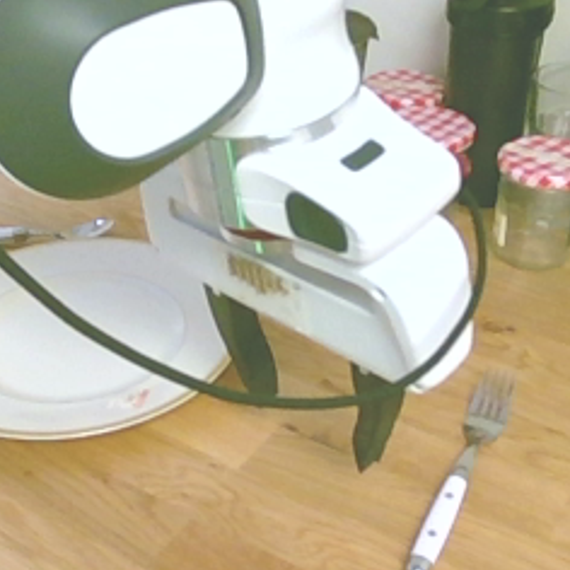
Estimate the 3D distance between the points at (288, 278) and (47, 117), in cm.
18.1
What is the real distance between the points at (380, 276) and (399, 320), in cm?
2.2
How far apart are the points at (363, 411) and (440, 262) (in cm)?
11.4
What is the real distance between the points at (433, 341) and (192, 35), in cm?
17.1
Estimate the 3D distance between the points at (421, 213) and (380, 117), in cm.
5.4
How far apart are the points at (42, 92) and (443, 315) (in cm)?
19.6
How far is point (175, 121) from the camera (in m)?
0.321
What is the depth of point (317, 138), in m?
0.391
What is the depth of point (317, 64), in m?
0.376
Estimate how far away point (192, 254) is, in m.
0.514
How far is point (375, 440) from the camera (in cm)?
50.8
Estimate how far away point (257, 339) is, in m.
0.551
